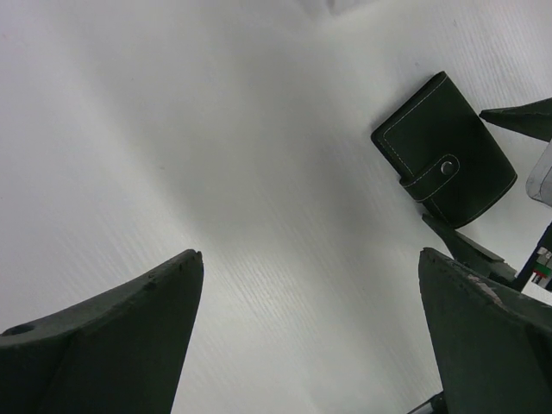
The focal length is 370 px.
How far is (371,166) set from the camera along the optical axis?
0.285m

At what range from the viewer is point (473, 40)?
0.899 feet

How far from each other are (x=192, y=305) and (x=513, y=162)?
0.286 meters

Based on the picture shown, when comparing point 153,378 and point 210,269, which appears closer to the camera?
point 153,378

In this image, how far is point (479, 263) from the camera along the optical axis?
0.212m

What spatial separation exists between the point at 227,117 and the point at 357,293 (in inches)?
6.78

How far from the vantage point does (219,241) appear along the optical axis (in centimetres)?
28.7

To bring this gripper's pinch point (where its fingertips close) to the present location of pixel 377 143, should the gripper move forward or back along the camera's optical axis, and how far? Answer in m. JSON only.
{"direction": "forward", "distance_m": 0.120}

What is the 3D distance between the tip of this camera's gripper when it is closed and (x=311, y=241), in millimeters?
144

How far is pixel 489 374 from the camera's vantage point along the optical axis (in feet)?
0.273

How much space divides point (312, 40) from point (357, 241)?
155 mm

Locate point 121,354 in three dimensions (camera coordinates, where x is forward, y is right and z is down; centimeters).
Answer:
(8.9, -3.5, 3.4)

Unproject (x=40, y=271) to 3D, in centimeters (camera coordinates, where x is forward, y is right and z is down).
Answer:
(28.1, -16.6, 4.6)

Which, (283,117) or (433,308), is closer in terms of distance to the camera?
(433,308)

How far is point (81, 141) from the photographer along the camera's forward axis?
0.269 metres

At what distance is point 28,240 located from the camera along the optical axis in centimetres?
27.7

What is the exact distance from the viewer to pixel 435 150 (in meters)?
0.266

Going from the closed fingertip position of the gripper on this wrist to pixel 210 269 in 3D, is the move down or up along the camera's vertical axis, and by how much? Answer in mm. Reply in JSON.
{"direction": "down", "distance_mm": 29}

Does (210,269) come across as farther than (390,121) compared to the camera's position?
Yes

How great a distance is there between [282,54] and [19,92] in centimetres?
17.6

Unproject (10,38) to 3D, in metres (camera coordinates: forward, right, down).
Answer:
(0.257, -0.169, -0.108)

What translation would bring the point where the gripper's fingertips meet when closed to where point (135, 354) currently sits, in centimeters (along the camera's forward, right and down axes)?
(-5.3, -4.8, 1.7)

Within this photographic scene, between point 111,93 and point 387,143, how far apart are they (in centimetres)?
19.5

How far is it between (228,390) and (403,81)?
282 mm

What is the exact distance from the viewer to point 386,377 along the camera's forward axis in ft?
1.041
